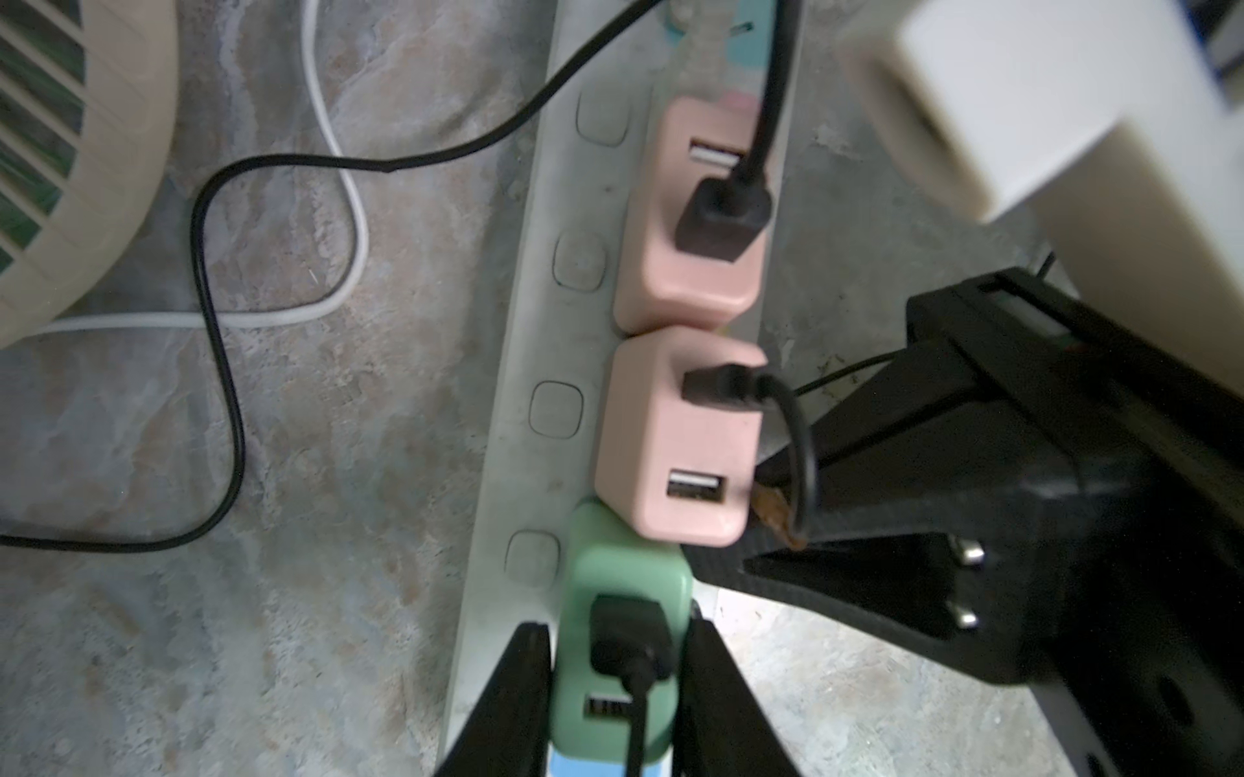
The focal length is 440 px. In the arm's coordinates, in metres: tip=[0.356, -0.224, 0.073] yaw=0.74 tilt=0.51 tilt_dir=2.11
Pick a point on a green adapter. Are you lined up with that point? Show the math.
Green adapter: pixel (624, 564)
Where the gripper would land: (616, 638)
Error right in the image ≈ 0.001 m
Error up in the image ≈ 0.018 m
Image right, in the arm's axes = (cos(yaw), sin(yaw)) = (cos(0.74), sin(0.74)) = (0.738, 0.674)
Image up, in the arm's axes = (-sin(yaw), cos(yaw)) = (-0.674, 0.738)
Move = error right × image right + error up × image up = 0.001 × (0.738, 0.674) + 0.018 × (-0.674, 0.738) = (-0.011, 0.014) m
Goal = tip + move = (0.356, -0.224) + (-0.011, 0.014) = (0.345, -0.210) m
Length of the move = √((-0.011)² + 0.014²) = 0.018 m
Lined up (within 0.02 m)? 0.018 < 0.02, so yes
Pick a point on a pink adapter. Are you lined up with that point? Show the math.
Pink adapter: pixel (676, 451)
Where the gripper would land: (616, 638)
Error right in the image ≈ 0.011 m
Error up in the image ≈ 0.039 m
Image right, in the arm's axes = (cos(yaw), sin(yaw)) = (cos(0.74), sin(0.74)) = (0.738, 0.674)
Image up, in the arm's axes = (-sin(yaw), cos(yaw)) = (-0.674, 0.738)
Move = error right × image right + error up × image up = 0.011 × (0.738, 0.674) + 0.039 × (-0.674, 0.738) = (-0.018, 0.036) m
Goal = tip + move = (0.356, -0.224) + (-0.018, 0.036) = (0.338, -0.188) m
Length of the move = √((-0.018)² + 0.036²) = 0.040 m
Lined up (within 0.02 m)? 0.040 ≥ 0.02, so no
